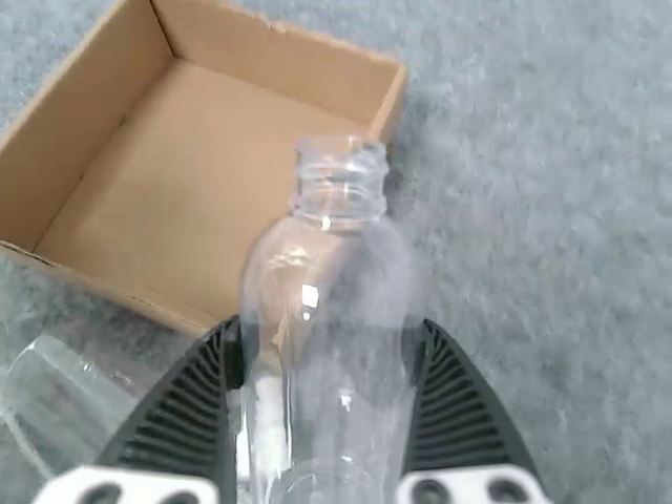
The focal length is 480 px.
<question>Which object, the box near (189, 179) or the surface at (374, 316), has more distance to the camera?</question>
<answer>box near (189, 179)</answer>
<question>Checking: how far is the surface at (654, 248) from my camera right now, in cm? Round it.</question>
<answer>25</answer>
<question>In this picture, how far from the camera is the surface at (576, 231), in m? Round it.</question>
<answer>0.25</answer>
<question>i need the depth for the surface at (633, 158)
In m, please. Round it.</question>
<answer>0.26</answer>
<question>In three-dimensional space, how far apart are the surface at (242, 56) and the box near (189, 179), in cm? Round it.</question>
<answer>8</answer>
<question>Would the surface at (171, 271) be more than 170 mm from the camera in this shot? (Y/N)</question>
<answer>Y</answer>
